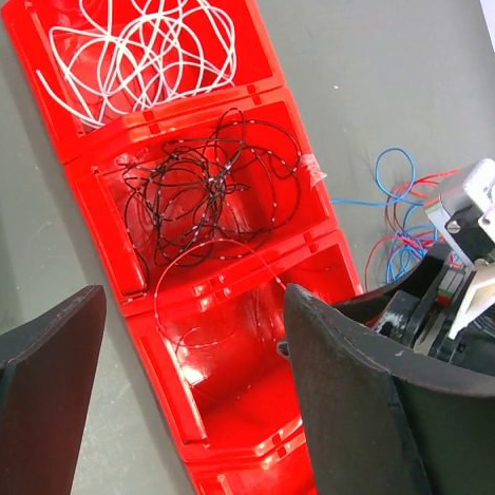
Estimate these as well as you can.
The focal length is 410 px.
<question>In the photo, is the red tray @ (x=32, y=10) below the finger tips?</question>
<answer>No.</answer>
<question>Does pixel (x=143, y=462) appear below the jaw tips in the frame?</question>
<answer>Yes.</answer>
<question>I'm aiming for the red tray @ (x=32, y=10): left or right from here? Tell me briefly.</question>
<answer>The red tray @ (x=32, y=10) lies to the gripper's left.</answer>
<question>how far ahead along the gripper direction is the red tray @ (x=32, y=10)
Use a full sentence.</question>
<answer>For the fingertips to be even with the red tray @ (x=32, y=10), the arm must advance 0.225 m.</answer>
